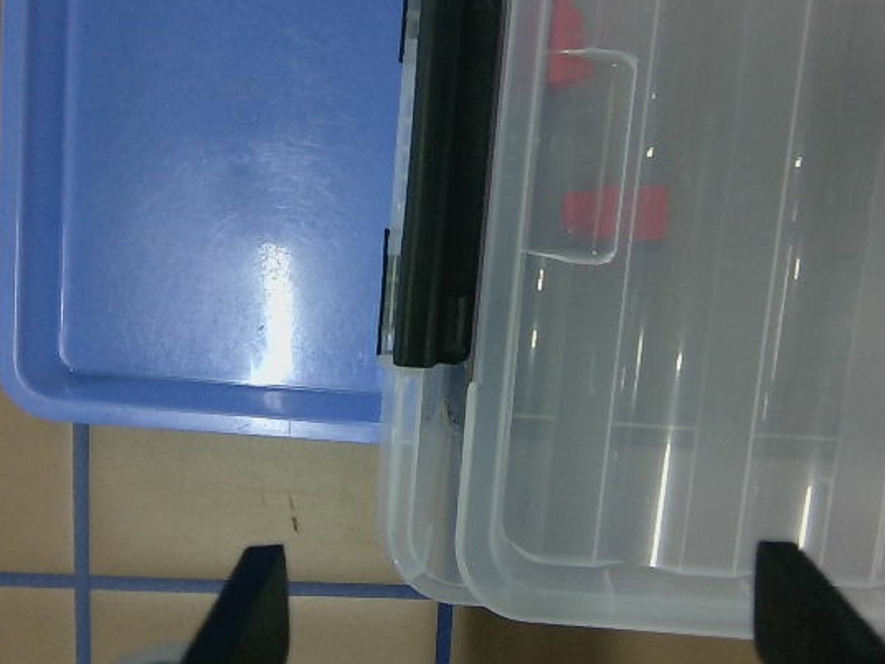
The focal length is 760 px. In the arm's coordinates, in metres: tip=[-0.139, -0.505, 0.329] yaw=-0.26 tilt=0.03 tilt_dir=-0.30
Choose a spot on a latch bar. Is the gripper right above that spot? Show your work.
Latch bar: pixel (438, 141)
Spot straight below the gripper: (488, 380)
Error right in the picture ≈ -0.018 m
Error up in the picture ≈ 0.096 m
Picture right, in the arm's axes = (cos(yaw), sin(yaw)) = (cos(-0.26), sin(-0.26)) = (0.966, -0.257)
Picture up, in the arm's axes = (-sin(yaw), cos(yaw)) = (0.257, 0.966)
Move = error right × picture right + error up × picture up = -0.018 × (0.966, -0.257) + 0.096 × (0.257, 0.966) = (0.007, 0.097) m
Target = tip + move = (-0.139, -0.505) + (0.007, 0.097) = (-0.132, -0.408) m
Distance to move = √(0.007² + 0.097²) = 0.097 m
Lined up (within 0.02 m)? 0.097 ≥ 0.02, so no
